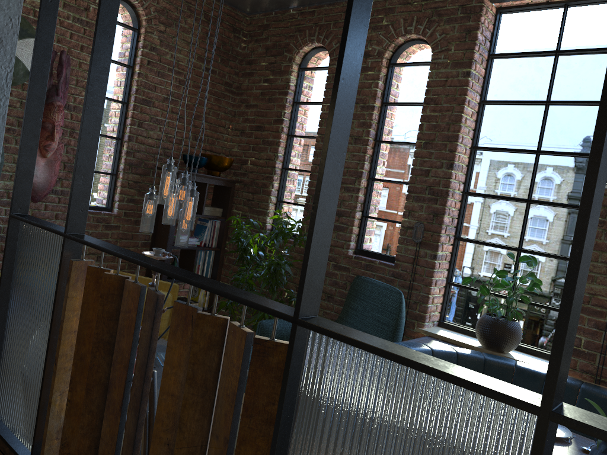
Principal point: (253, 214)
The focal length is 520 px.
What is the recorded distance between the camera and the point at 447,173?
146 inches

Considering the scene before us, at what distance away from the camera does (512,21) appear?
378 cm

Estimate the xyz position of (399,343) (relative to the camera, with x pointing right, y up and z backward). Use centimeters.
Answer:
(89, -79, -319)

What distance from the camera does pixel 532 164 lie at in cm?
362

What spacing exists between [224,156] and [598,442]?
3.86 meters

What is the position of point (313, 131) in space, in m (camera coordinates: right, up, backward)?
(0.54, 0.74, -4.73)

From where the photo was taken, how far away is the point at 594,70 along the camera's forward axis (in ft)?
11.2

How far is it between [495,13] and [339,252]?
212cm

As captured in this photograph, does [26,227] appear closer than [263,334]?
Yes

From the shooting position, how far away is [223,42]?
5.04 metres

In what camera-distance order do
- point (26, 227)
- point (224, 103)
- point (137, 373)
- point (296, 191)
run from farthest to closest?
point (224, 103), point (296, 191), point (26, 227), point (137, 373)

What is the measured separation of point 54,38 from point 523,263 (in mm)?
3718

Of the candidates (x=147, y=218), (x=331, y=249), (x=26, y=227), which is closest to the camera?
(x=26, y=227)

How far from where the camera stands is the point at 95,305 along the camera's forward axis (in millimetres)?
1195

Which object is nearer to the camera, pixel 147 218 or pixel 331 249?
pixel 147 218

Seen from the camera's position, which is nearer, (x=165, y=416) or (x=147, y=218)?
(x=165, y=416)

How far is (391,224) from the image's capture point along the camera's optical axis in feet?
13.6

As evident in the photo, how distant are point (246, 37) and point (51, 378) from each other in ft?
14.7

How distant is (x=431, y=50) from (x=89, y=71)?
3414 millimetres

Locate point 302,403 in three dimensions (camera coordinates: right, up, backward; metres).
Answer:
(0.08, -0.29, -0.80)

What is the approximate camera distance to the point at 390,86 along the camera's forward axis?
4241mm

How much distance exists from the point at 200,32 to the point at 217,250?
2.03 m

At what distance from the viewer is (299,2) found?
4.67 meters
